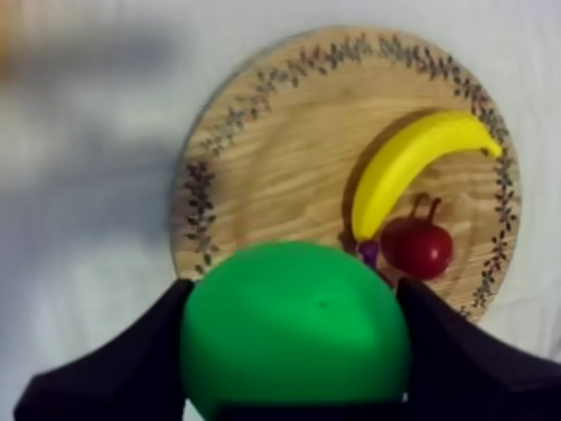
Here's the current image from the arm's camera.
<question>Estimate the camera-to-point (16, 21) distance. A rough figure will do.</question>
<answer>around 293 millimeters</answer>
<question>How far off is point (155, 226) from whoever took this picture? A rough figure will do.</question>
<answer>around 346 millimeters</answer>
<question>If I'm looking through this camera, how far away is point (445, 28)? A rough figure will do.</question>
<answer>around 369 millimeters</answer>
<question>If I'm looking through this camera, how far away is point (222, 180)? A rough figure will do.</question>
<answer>around 345 millimeters</answer>
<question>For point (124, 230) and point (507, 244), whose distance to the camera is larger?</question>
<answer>point (507, 244)</answer>
